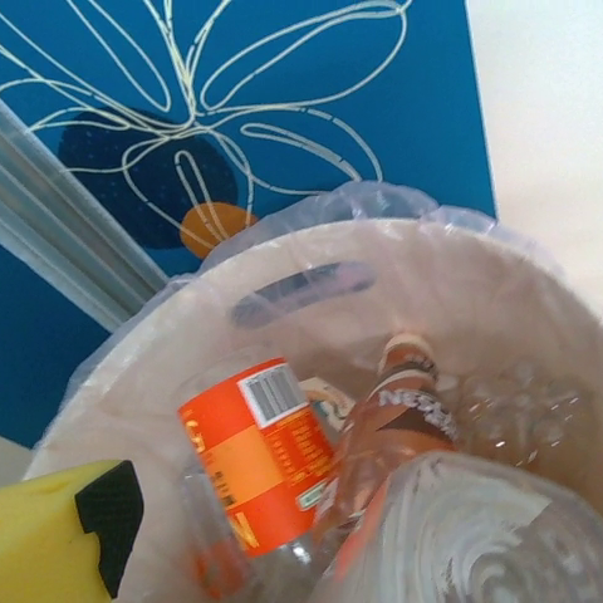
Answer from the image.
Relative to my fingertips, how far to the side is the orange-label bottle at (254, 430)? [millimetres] left by 54 millimetres
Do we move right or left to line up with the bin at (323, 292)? left
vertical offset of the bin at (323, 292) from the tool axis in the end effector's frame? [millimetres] down by 53 millimetres
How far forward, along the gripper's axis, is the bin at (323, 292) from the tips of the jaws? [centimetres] 20.3 centimetres
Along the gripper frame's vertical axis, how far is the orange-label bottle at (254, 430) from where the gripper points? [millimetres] down by 68 millimetres
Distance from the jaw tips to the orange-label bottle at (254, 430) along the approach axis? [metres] 0.095 metres
